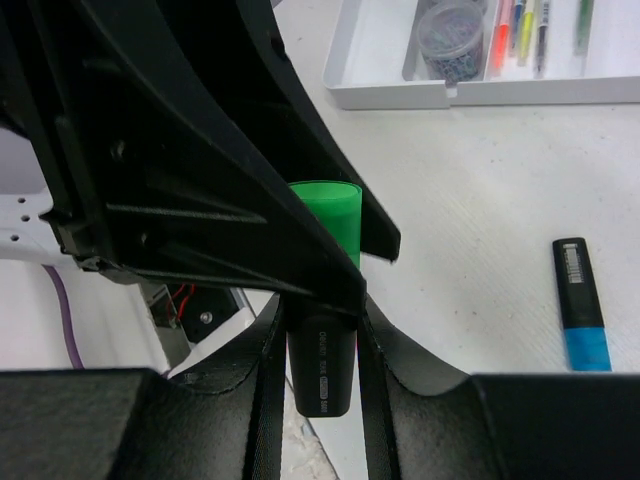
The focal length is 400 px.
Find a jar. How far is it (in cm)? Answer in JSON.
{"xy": [452, 35], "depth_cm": 36.3}
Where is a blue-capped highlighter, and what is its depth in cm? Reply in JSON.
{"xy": [581, 305], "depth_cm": 30.2}
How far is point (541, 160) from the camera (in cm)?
35.5
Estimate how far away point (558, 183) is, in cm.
34.4
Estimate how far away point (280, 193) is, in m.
0.106
